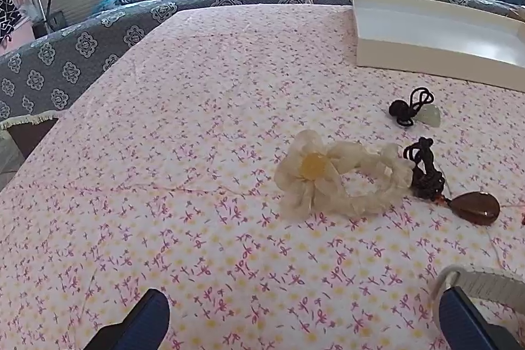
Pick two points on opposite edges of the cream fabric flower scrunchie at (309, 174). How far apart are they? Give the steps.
True size ~ 9.3 cm
Edges: (276, 170), (407, 192)
Size in pixels = sqrt((407 - 276)**2 + (192 - 170)**2) = 133 px
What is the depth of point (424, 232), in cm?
20.0
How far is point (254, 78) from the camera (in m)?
0.325
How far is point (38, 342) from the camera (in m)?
0.145
